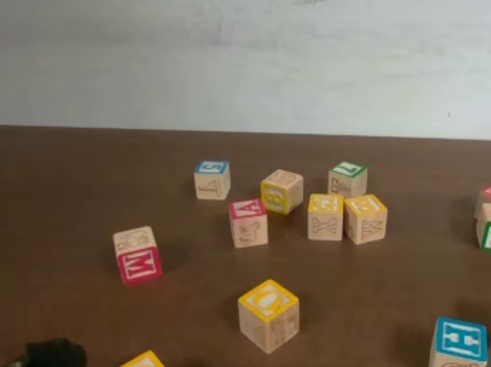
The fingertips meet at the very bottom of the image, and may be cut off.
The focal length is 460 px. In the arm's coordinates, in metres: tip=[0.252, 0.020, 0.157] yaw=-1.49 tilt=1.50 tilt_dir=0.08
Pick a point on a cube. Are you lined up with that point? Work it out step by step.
Cube: pixel (458, 354)
Where the gripper would land if lowered straight down: below the image
Offset right in the image ≈ 0.089 m
Offset up in the image ≈ 0.122 m
Image right, in the arm's axes = (cos(yaw), sin(yaw)) = (cos(-1.49), sin(-1.49)) = (0.081, -0.997)
Image up, in the arm's axes = (-sin(yaw), cos(yaw)) = (0.997, 0.081)
Move = offset right * image right + offset up * image up = 0.089 * (0.081, -0.997) + 0.122 * (0.997, 0.081) = (0.129, -0.079) m
Target = tip + move = (0.252, 0.020) + (0.129, -0.079) = (0.381, -0.059) m
Length of the move = sqrt(0.129^2 + (-0.079)^2) = 0.151 m
Lined up (within 0.02 m)? 0.151 >= 0.02, so no
